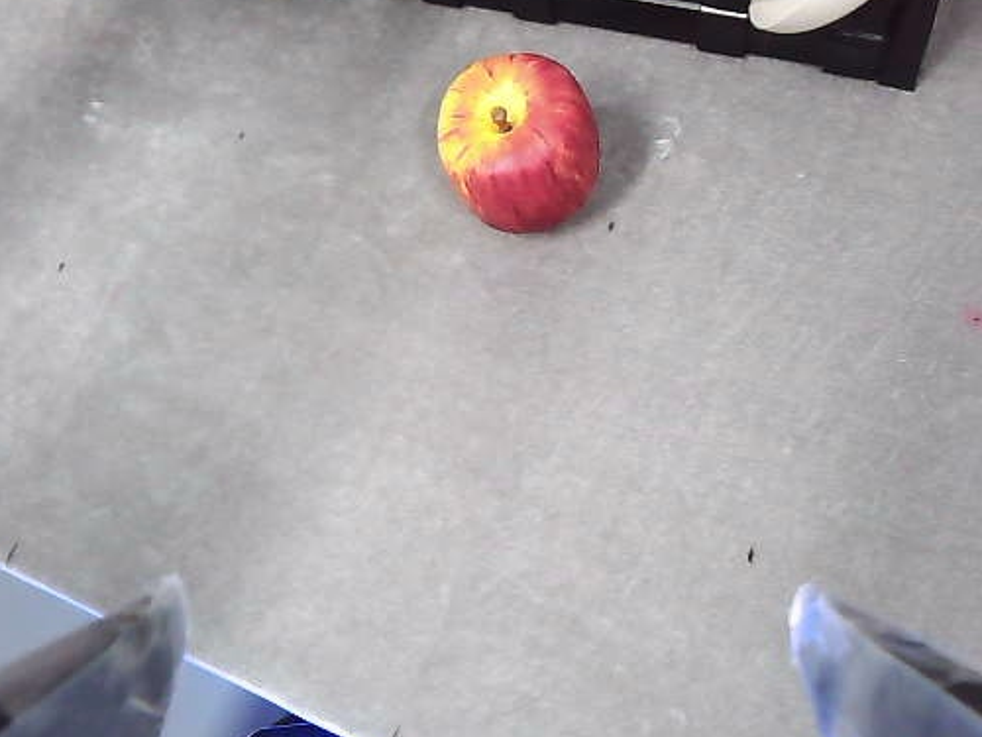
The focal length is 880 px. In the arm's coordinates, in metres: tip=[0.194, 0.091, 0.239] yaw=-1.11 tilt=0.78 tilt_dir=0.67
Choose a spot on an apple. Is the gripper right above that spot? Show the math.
Apple: pixel (517, 132)
Where the gripper would land: (615, 731)
Gap right in the image ≈ -0.024 m
Gap up in the image ≈ 0.233 m
Image right, in the arm's axes = (cos(yaw), sin(yaw)) = (cos(-1.11), sin(-1.11)) = (0.445, -0.896)
Image up, in the arm's axes = (-sin(yaw), cos(yaw)) = (0.896, 0.445)
Move = gap right · image right + gap up · image up = -0.024 · (0.445, -0.896) + 0.233 · (0.896, 0.445) = (0.198, 0.125) m
New position = tip + move = (0.194, 0.091) + (0.198, 0.125) = (0.392, 0.216) m
Distance to move = √(0.198² + 0.125²) = 0.234 m
Lined up (within 0.02 m)? 0.234 ≥ 0.02, so no
